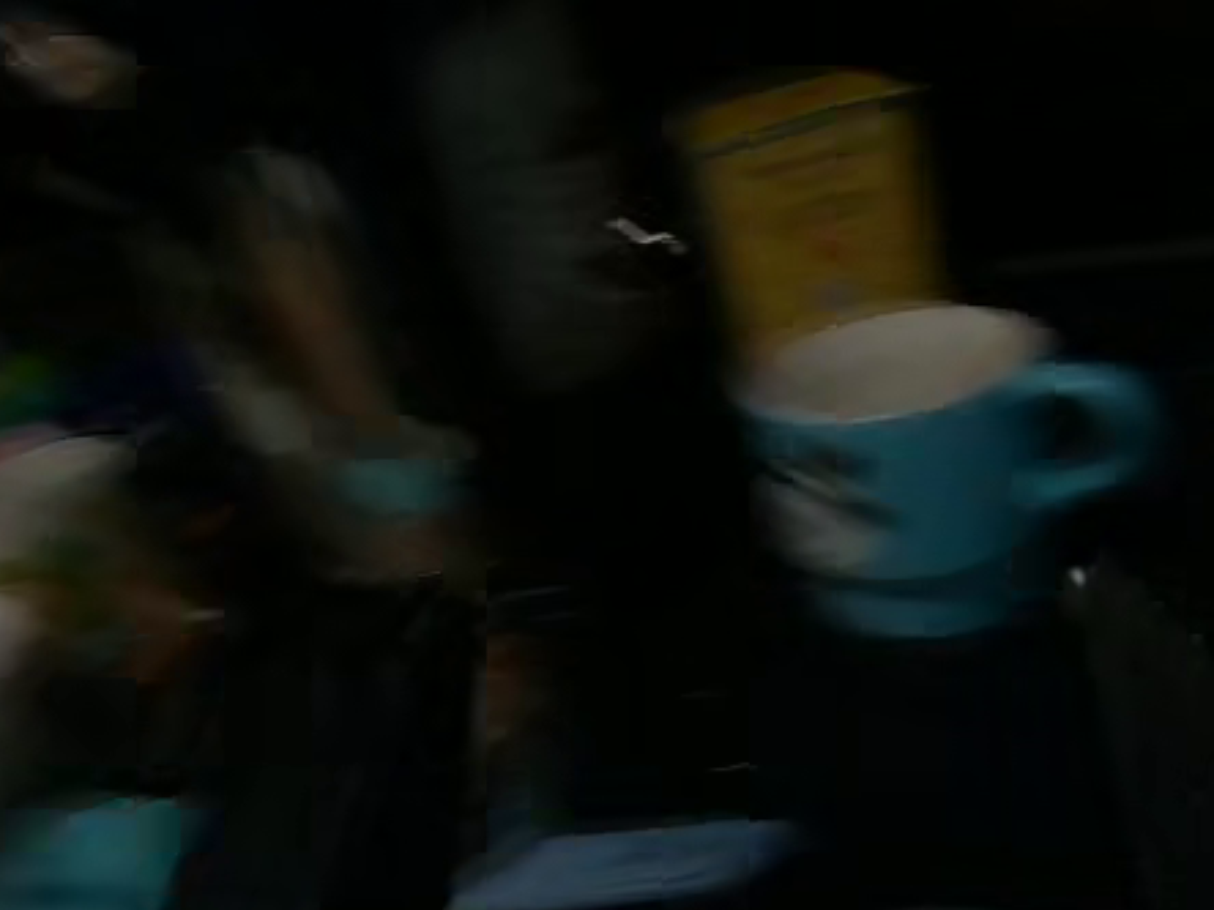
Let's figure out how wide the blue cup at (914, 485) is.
I'd put it at 4.7 inches.
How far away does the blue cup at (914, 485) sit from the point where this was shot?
It's about 12.3 inches away.
